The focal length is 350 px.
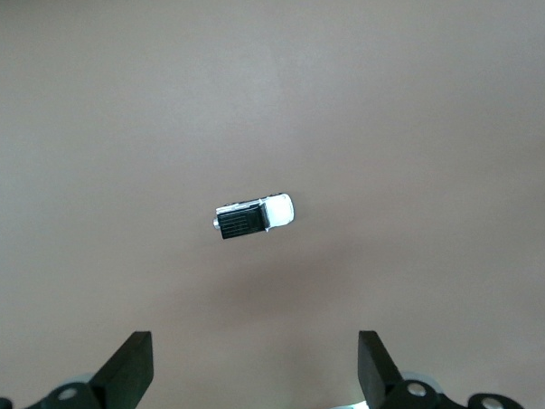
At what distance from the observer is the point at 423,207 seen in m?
0.602

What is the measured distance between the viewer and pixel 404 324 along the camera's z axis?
0.640m

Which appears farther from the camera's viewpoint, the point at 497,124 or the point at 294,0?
the point at 497,124

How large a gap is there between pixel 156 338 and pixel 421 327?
1.605 ft

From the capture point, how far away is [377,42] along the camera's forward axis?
0.556 meters

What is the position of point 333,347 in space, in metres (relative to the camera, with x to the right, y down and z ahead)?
(0.113, 0.265, 0.647)

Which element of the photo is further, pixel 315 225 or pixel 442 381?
pixel 442 381

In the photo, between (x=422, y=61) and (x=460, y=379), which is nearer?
(x=422, y=61)

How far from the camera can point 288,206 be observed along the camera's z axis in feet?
1.884

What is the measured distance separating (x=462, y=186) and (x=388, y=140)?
15.5cm

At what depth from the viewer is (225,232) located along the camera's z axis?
56.4 cm

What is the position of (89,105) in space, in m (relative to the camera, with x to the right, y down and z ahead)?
(-0.296, -0.160, 0.569)

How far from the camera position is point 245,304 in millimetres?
631

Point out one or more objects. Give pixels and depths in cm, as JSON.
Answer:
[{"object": "jeep", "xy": [253, 216], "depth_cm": 56.0}]

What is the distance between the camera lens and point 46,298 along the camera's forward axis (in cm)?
62.5

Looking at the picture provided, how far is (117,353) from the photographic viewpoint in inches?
5.19

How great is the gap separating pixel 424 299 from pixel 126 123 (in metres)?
0.601

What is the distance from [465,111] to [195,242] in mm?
506
